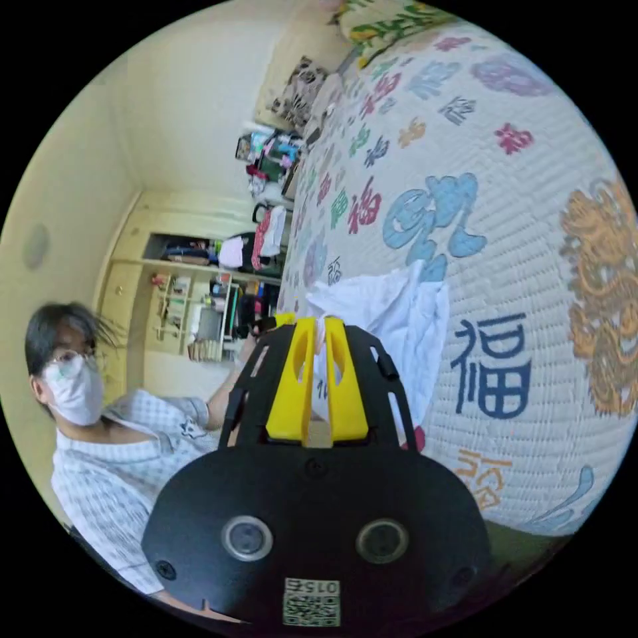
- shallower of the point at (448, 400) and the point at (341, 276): the point at (448, 400)
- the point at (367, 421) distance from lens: 62 millimeters
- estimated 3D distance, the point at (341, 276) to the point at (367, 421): 328 millimeters
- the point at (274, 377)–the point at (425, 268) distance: 191 millimeters
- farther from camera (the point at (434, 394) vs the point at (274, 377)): the point at (434, 394)
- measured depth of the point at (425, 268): 184 millimeters
